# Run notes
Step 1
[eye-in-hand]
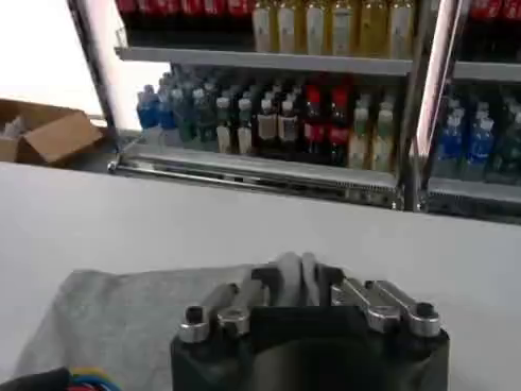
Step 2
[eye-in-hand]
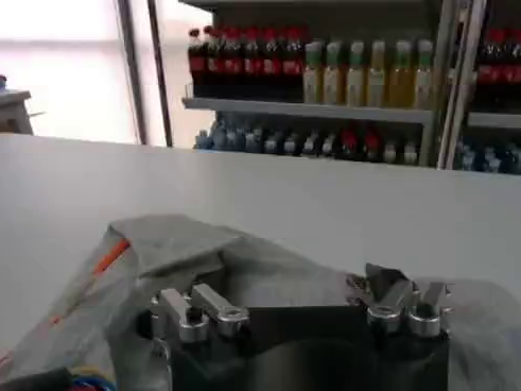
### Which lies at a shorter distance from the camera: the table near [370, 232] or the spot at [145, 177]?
table near [370, 232]

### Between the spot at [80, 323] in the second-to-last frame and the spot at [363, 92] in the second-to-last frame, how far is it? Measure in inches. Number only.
41.1

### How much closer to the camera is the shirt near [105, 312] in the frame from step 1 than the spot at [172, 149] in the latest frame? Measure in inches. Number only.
12.4

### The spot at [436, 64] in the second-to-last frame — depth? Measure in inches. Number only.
30.1

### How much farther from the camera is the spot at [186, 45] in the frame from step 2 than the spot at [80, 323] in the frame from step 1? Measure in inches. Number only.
67.7

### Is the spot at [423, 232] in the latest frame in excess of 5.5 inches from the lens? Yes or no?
Yes

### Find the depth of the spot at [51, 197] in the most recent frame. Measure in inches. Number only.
15.2

